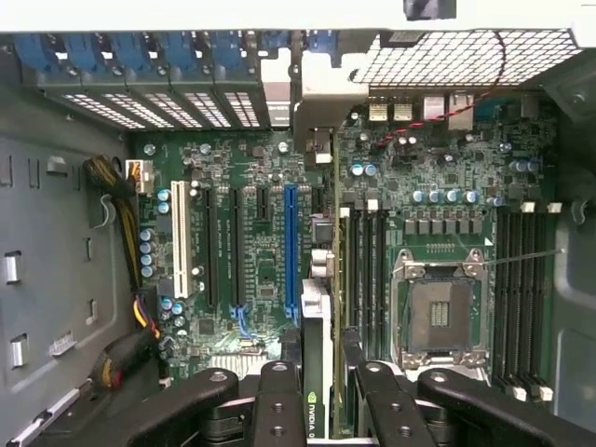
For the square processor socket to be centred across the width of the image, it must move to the left.
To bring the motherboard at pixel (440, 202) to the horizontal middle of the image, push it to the left.
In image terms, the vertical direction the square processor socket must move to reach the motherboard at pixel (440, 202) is up.
